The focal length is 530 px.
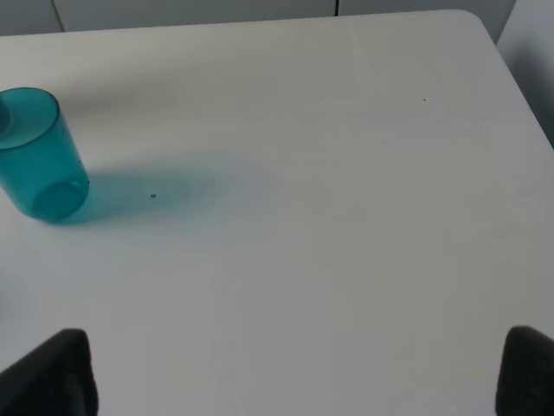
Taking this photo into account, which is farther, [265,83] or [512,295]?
[265,83]

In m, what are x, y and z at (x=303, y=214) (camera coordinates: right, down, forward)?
(0.021, 0.005, 0.454)

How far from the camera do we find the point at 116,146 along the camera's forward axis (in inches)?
19.64

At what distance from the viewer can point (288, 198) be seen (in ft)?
1.524

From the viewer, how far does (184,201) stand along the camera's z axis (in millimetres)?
462

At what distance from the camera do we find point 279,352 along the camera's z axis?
378 mm

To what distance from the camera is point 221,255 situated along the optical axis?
1.404 ft

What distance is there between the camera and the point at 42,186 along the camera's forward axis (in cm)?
41.6

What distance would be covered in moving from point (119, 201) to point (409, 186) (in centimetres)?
25.5

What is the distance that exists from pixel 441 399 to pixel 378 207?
0.541ft

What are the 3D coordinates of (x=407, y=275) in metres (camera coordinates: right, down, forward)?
(0.101, 0.052, 0.417)

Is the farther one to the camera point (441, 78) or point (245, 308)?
point (441, 78)

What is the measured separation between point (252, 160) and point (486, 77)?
27.4 centimetres

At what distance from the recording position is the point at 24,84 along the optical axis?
21.60 inches

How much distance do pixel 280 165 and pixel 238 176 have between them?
0.133 feet

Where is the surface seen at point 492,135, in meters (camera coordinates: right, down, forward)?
(0.205, -0.071, 0.511)

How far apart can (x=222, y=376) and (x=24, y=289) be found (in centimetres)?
17.0

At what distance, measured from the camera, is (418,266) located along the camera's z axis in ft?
1.382

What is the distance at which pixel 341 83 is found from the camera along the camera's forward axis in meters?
0.562

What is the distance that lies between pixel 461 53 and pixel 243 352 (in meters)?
0.420
